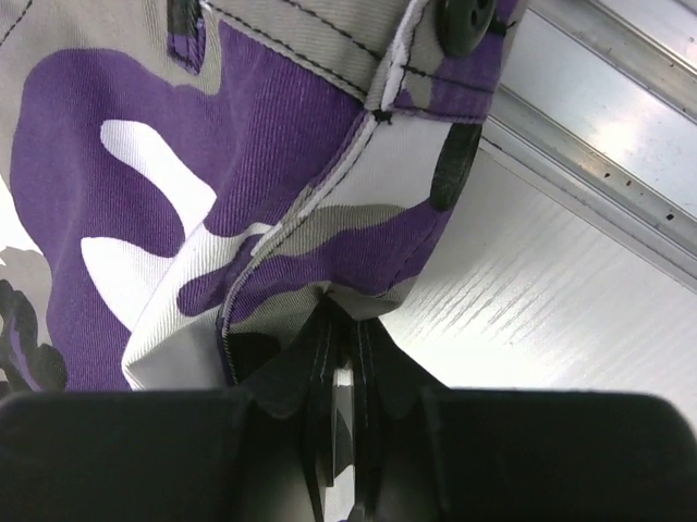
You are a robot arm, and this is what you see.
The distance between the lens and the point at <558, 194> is 4.8 inches.
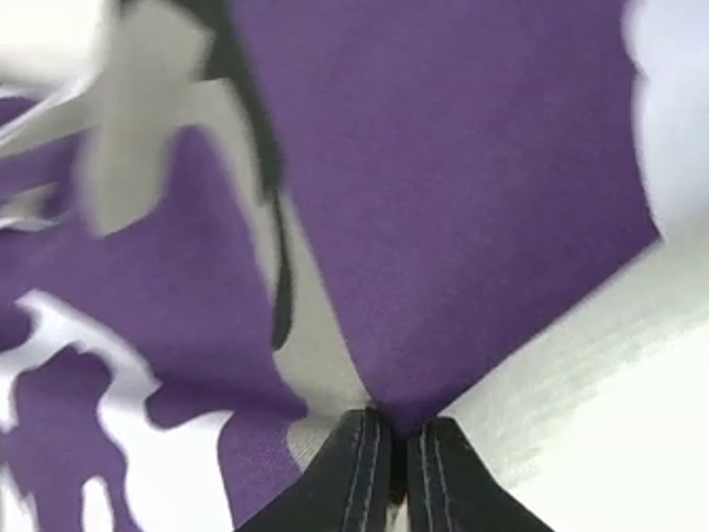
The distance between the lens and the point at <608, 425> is 10.5 inches.
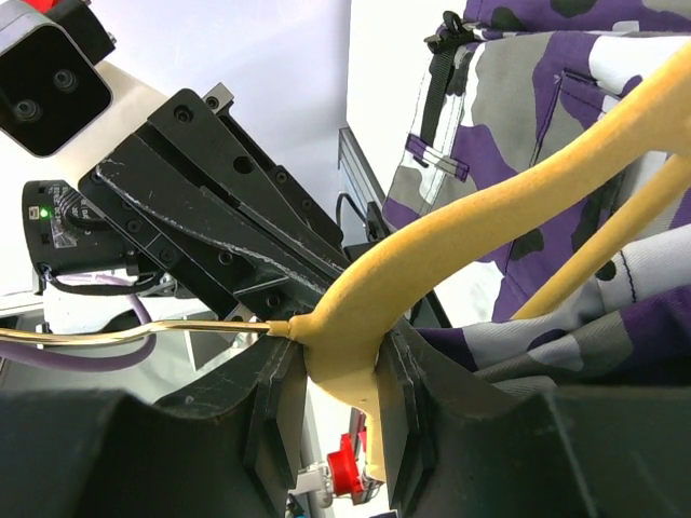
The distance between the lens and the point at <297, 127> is 30.0 inches.
